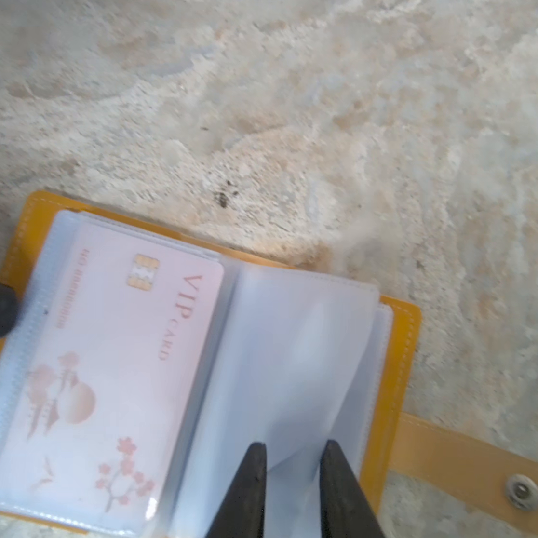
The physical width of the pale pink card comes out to 54 millimeters.
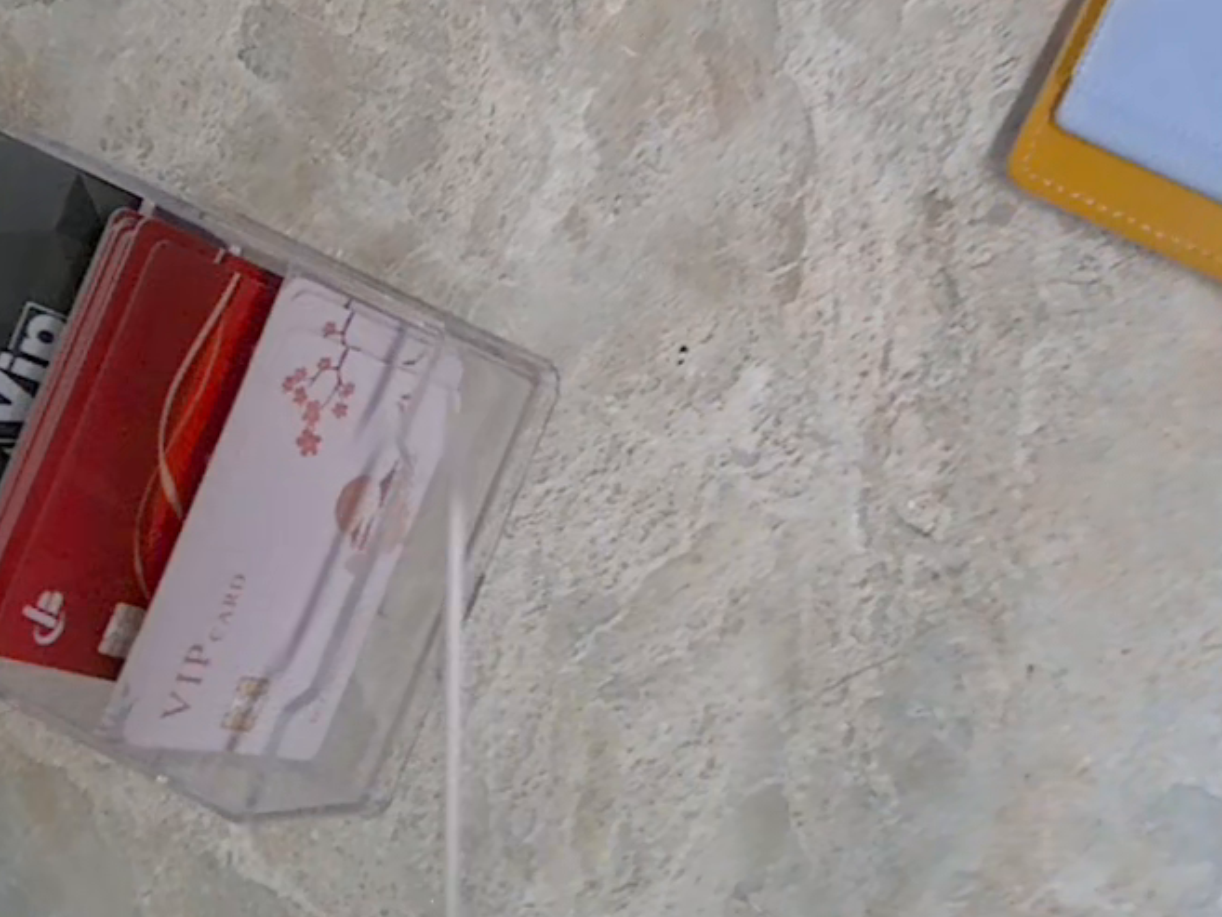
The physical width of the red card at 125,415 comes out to 36 millimeters.
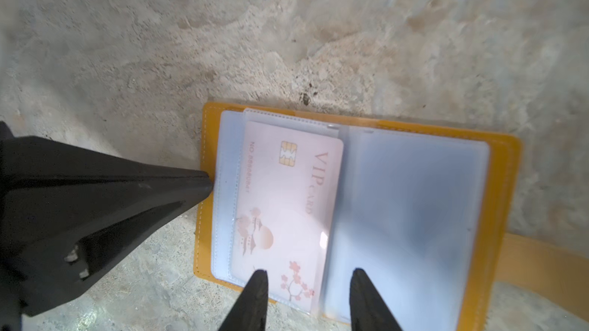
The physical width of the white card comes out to 54 millimeters.
